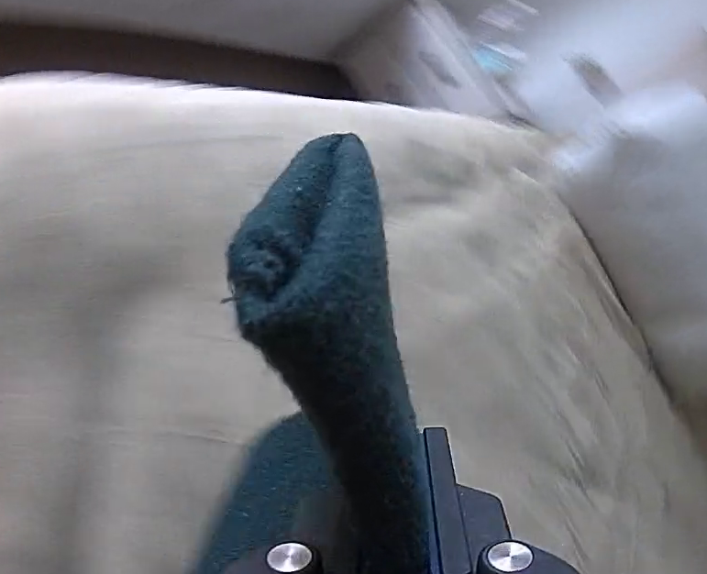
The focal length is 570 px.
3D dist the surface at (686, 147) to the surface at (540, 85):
3 ft
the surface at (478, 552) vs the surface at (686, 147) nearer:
the surface at (478, 552)
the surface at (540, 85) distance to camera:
6 ft
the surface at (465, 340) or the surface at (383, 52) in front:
the surface at (465, 340)
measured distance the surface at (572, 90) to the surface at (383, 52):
2 ft
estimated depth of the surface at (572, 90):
6 ft
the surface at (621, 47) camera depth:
6 ft
